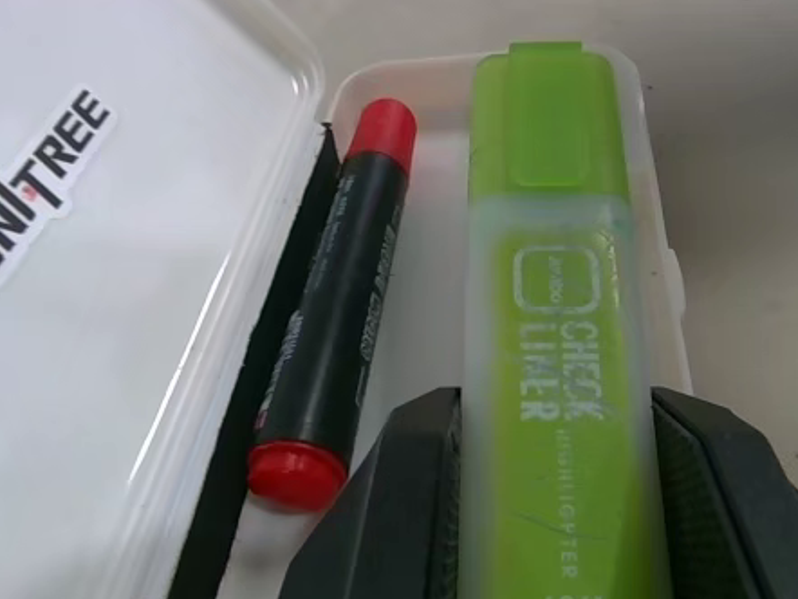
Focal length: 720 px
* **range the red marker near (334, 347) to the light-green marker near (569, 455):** 7.4 cm
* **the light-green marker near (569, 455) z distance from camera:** 8.2 cm
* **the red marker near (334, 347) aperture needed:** 1.6 cm
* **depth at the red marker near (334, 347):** 14.2 cm
